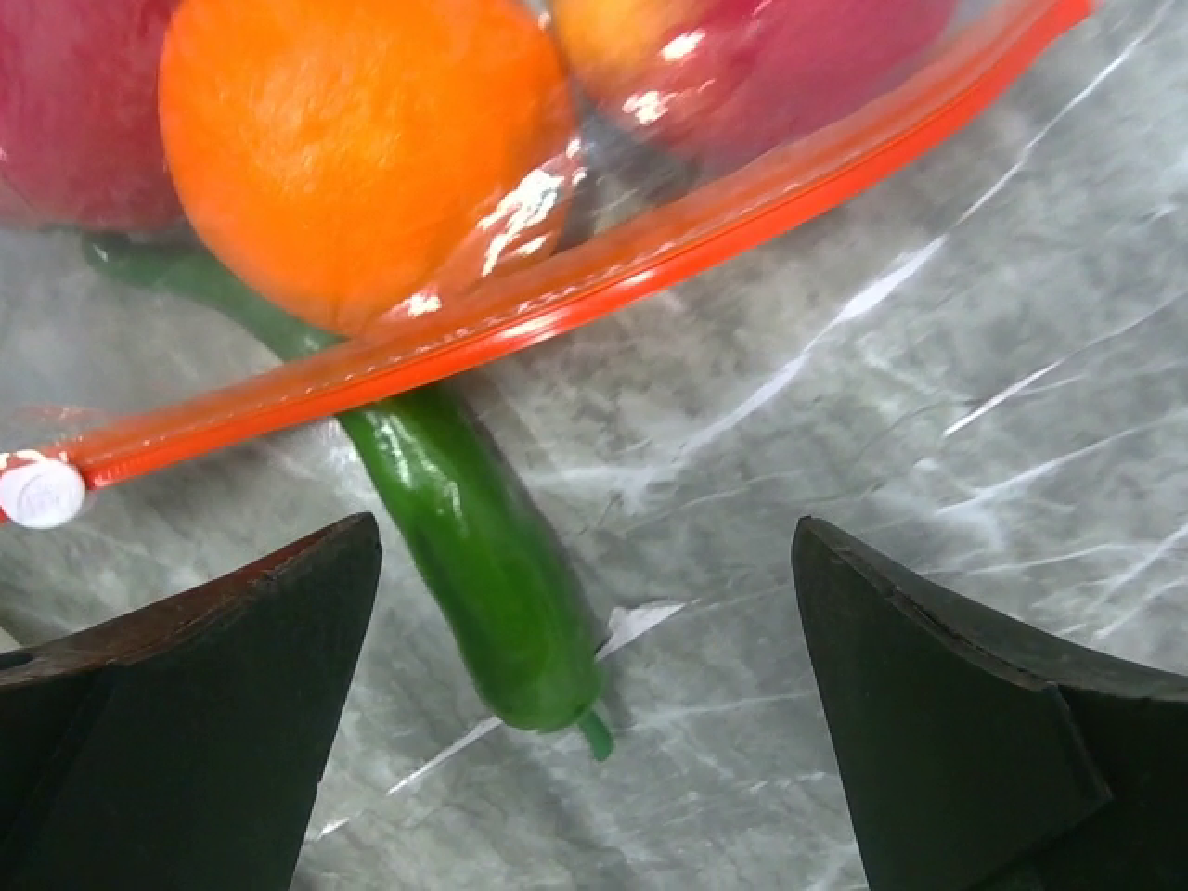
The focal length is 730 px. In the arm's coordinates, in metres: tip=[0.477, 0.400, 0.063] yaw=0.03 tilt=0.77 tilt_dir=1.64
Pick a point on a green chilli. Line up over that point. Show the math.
Green chilli: pixel (464, 539)
Where the gripper would land: (597, 495)
Offset right in the picture ≈ -0.028 m
Offset up in the picture ≈ -0.005 m
Picture right, in the arm's axes = (cos(yaw), sin(yaw)) = (cos(0.03), sin(0.03)) = (1.000, 0.030)
Picture up, in the arm's axes = (-sin(yaw), cos(yaw)) = (-0.030, 1.000)
Move = offset right * picture right + offset up * picture up = -0.028 * (1.000, 0.030) + (-0.005) * (-0.030, 1.000) = (-0.028, -0.006) m
New position = tip + move = (0.477, 0.400) + (-0.028, -0.006) = (0.449, 0.394) m
Distance to move = sqrt((-0.028)^2 + (-0.006)^2) = 0.029 m
Lined up to begin with (within 0.02 m)? 0.029 >= 0.02, so no
